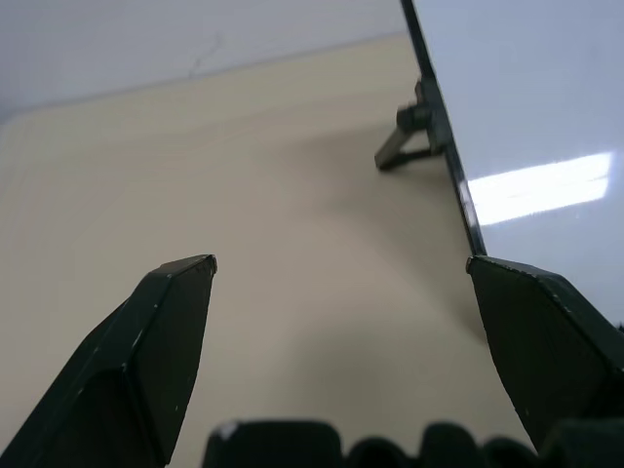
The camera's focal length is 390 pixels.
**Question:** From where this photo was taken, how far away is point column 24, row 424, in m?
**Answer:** 0.05

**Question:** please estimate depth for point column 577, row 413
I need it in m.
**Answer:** 0.06

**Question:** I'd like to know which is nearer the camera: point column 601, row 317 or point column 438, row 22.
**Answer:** point column 601, row 317

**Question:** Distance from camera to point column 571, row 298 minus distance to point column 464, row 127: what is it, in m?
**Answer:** -0.10

